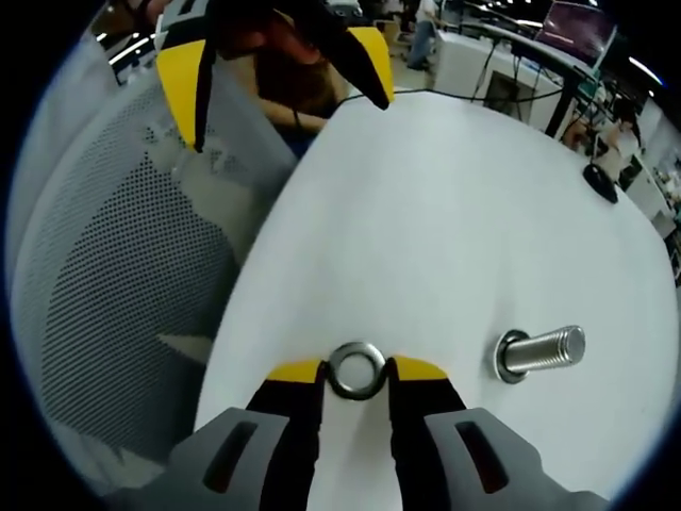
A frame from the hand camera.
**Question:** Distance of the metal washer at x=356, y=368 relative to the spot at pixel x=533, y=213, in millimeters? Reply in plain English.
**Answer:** The vector from the spot at pixel x=533, y=213 to the metal washer at x=356, y=368 has a length of 214 mm.

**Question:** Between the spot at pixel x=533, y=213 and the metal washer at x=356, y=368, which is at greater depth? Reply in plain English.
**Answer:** Comparing the spot at pixel x=533, y=213 with the metal washer at x=356, y=368, the object at greater depth is the spot at pixel x=533, y=213.

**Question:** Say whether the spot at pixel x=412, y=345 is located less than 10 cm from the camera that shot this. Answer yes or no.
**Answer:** no

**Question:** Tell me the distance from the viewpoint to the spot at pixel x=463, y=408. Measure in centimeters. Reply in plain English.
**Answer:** From the lens, the spot at pixel x=463, y=408 is about 5.8 cm away.

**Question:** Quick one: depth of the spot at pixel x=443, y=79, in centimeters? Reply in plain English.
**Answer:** Relative to the camera, the spot at pixel x=443, y=79 sits at a depth of 144.7 cm.

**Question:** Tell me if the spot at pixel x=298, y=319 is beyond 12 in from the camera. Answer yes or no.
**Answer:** no

